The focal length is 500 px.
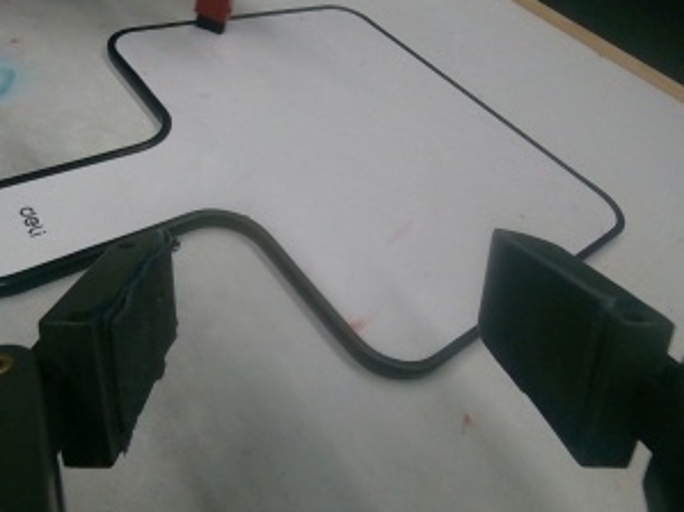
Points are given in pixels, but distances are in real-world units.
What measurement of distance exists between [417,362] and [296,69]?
0.523 ft

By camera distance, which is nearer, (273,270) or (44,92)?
(273,270)

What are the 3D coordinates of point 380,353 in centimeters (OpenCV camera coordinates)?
(1.1, 2.8, 14.7)

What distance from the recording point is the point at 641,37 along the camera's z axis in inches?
58.12

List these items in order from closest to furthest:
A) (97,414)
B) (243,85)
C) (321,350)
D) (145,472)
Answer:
(97,414)
(145,472)
(321,350)
(243,85)

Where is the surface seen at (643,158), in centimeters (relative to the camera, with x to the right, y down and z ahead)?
(16.2, -5.3, 28.5)

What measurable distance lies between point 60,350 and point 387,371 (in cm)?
10.0

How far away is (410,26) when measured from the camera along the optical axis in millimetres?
320

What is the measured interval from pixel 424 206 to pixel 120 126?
0.122 meters

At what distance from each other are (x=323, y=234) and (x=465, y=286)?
52 millimetres

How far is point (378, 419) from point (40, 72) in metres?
0.189

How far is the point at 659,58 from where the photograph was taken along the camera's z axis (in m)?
1.454

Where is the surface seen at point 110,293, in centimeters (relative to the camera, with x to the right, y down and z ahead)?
(-3.4, 0.6, 6.9)

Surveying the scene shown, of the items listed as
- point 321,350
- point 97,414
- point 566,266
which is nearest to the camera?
point 97,414

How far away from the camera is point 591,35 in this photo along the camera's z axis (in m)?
0.455

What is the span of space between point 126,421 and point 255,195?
115 millimetres

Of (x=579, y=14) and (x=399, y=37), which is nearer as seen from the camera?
(x=399, y=37)

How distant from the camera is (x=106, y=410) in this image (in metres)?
0.065

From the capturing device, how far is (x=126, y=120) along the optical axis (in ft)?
0.616

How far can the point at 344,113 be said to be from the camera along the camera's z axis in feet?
0.741

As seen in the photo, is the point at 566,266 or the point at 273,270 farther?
the point at 273,270

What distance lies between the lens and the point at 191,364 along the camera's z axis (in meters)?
0.132

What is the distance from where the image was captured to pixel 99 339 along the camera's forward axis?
0.063 metres
